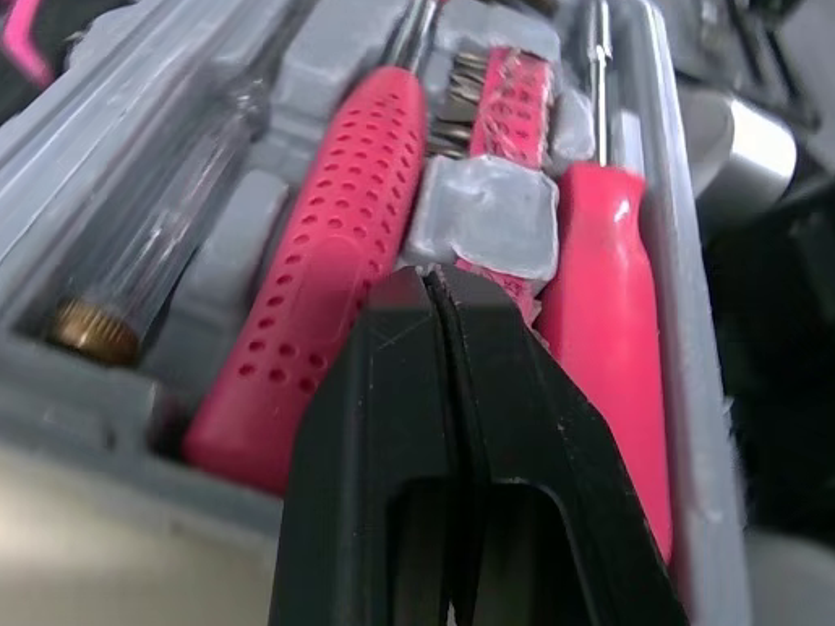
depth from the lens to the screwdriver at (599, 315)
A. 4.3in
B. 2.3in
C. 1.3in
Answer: A
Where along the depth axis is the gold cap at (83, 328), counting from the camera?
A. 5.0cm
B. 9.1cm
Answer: B
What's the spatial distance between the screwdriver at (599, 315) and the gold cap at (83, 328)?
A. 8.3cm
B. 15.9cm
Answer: A
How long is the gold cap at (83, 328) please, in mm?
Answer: 13mm
